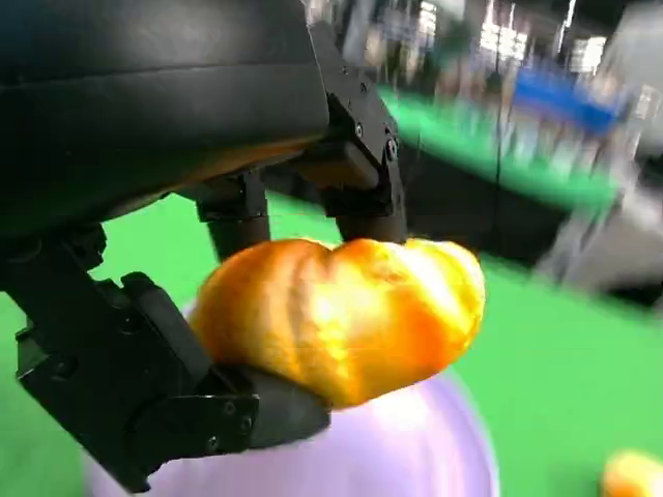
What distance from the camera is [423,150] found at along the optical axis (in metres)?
1.033

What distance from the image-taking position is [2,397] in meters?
0.198

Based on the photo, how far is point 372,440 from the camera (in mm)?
240

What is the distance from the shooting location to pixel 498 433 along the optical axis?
28.2cm

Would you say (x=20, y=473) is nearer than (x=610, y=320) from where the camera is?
Yes

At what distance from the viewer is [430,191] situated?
106.0 cm

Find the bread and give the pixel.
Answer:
[342, 316]

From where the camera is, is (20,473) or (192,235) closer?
(20,473)

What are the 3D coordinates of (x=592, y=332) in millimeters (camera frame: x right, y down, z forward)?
(307, 100, 487)

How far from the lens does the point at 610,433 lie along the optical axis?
320 millimetres

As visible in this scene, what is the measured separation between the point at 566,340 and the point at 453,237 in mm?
656

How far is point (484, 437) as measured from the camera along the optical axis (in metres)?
0.245

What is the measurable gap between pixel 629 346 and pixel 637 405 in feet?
0.455

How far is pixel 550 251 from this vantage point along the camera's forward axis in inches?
40.70

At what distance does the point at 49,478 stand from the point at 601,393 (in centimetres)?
41.5

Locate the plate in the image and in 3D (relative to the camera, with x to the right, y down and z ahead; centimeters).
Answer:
(414, 456), at (4.5, 12.0, 23.5)

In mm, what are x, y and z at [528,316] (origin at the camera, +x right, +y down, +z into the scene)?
(227, 79, 481)

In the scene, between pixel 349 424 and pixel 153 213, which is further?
pixel 153 213

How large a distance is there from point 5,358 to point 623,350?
57.4 cm
